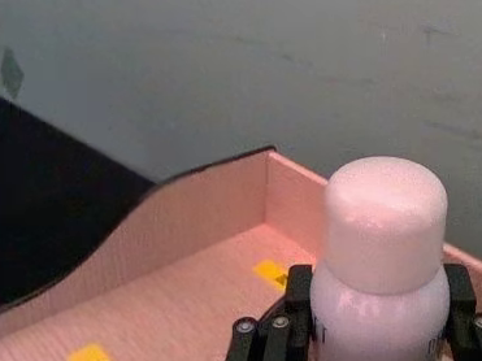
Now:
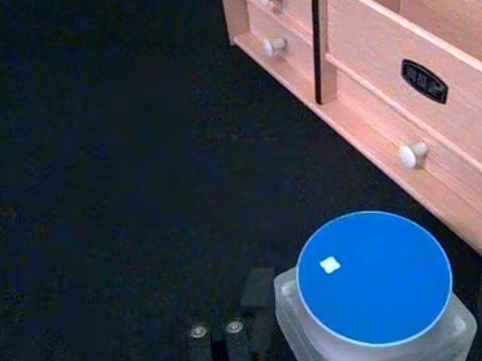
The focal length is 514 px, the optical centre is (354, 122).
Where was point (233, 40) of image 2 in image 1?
out of view
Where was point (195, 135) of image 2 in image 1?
out of view
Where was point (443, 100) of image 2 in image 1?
out of view
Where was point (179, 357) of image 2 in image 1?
out of view
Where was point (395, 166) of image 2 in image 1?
out of view
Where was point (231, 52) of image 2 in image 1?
out of view
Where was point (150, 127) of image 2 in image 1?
out of view
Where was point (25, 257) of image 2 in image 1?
out of view
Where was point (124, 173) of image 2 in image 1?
out of view
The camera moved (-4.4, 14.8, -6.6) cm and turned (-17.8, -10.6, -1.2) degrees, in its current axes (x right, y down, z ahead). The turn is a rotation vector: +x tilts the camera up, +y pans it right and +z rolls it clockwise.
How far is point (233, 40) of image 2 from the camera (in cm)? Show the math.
In image 1: out of view, so can't triangulate
Depth by eye ≈ 39.1 cm
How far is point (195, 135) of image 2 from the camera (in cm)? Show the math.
In image 1: out of view, so can't triangulate
Depth by eye ≈ 31.6 cm
